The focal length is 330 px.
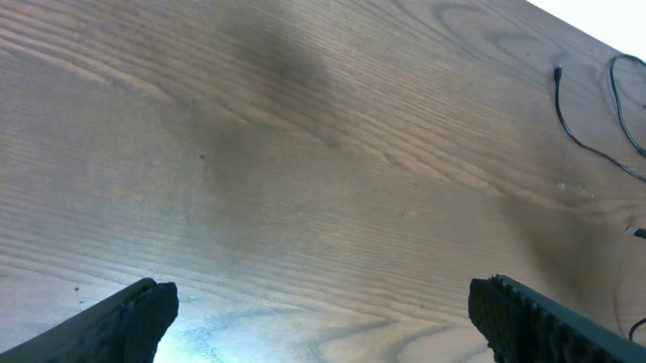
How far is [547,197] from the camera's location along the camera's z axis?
491 millimetres

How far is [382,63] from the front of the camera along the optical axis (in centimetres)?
42.2

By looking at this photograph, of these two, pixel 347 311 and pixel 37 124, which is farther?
pixel 347 311

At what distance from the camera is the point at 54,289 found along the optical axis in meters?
0.270

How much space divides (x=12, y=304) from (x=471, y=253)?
0.471m

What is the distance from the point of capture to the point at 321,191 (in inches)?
14.42

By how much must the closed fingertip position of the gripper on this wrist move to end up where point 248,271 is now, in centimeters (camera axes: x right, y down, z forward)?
(-7.6, 5.6, 23.1)

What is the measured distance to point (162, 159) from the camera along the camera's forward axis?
314mm

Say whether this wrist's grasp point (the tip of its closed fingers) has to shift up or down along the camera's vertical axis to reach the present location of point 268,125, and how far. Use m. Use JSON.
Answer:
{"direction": "up", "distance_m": 0.095}

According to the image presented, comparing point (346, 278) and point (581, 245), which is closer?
point (346, 278)

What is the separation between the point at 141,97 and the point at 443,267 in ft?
1.271

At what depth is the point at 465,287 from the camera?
0.414 meters

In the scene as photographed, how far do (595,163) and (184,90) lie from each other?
2.078ft

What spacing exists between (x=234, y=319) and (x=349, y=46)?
33.7 centimetres

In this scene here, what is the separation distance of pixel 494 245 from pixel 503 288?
0.406 meters

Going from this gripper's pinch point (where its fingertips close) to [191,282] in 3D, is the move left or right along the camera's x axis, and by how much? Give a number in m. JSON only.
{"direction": "left", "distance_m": 0.125}

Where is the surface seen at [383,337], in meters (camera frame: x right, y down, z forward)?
(0.064, 0.174, 0.365)

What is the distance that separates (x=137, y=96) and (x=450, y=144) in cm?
37.3

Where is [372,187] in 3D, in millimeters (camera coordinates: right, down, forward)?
(56, 6, 390)

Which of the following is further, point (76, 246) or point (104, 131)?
point (104, 131)

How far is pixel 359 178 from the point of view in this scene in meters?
0.385

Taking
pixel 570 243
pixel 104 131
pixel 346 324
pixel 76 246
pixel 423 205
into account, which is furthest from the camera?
pixel 570 243

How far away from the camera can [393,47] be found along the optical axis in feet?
1.417

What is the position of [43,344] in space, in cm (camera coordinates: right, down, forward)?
(-4.9, 2.8, 5.6)

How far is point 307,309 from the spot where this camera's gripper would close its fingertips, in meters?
0.265

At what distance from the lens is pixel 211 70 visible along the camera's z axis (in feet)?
1.129

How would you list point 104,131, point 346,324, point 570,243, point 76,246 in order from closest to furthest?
point 76,246
point 104,131
point 346,324
point 570,243
